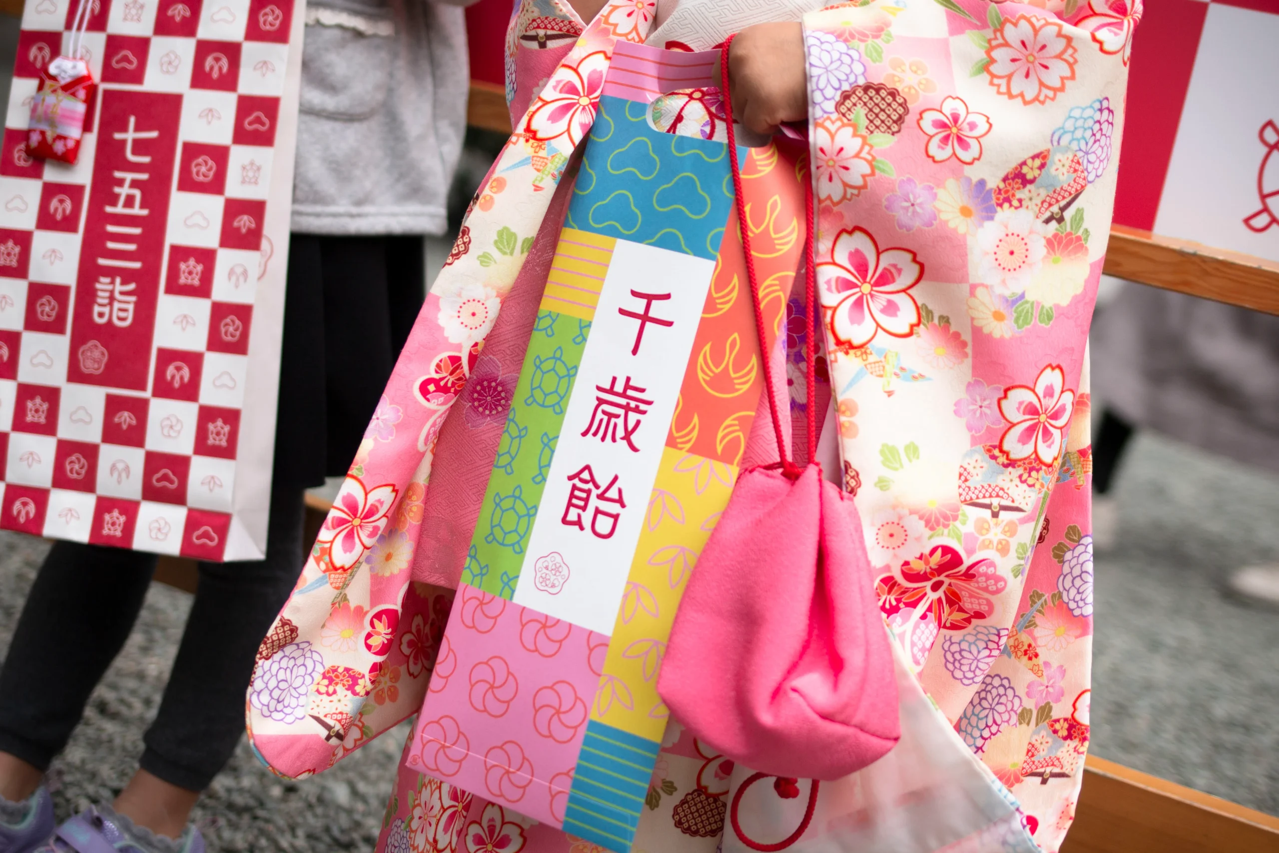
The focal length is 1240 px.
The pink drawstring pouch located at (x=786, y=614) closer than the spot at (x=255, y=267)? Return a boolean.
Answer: True
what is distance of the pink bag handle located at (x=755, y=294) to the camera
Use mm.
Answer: Roughly 710mm
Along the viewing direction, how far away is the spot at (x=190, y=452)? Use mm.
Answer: Roughly 939mm
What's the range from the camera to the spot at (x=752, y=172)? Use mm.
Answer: Roughly 718mm
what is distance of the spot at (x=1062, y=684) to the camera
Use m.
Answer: Roughly 0.83m
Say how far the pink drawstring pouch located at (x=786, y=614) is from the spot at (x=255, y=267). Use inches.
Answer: Roughly 20in
